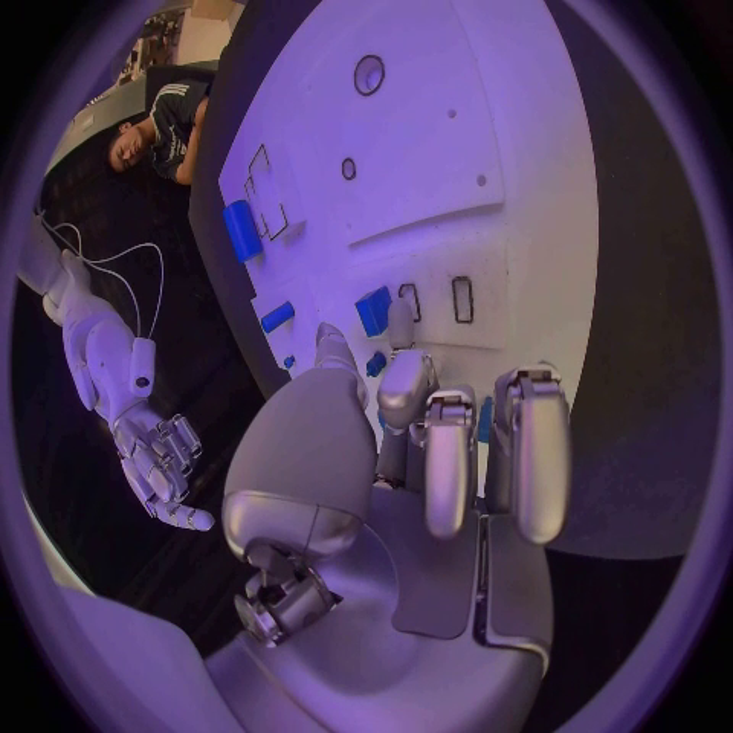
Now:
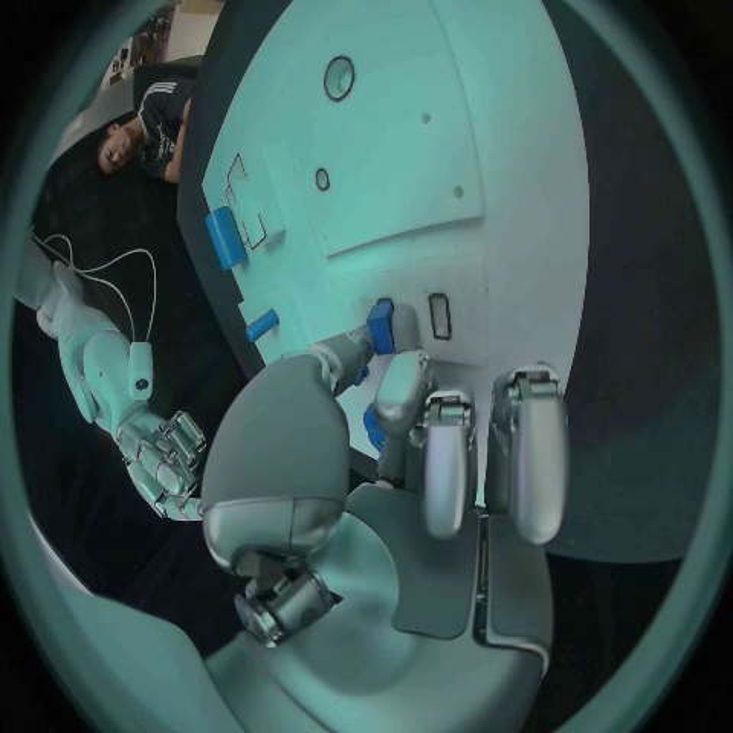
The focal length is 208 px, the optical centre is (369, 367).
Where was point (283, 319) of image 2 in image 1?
[299, 312]
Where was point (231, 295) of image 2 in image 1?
[243, 291]
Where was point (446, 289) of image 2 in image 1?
[469, 272]
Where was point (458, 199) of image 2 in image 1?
[481, 187]
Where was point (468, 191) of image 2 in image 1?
[490, 179]
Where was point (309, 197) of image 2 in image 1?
[334, 187]
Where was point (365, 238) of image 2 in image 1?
[391, 225]
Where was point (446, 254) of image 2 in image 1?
[469, 239]
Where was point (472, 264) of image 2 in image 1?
[493, 249]
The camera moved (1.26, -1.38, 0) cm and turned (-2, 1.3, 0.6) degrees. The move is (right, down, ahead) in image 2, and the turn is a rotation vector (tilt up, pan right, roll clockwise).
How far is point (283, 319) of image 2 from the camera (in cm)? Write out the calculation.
Same point in image 1: (299, 312)
Lens distortion: too large to triangulate
Estimated depth: about 22.4 cm
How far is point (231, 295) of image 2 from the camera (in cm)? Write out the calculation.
Same point in image 1: (243, 291)
Lens distortion: too large to triangulate
Estimated depth: about 32.5 cm
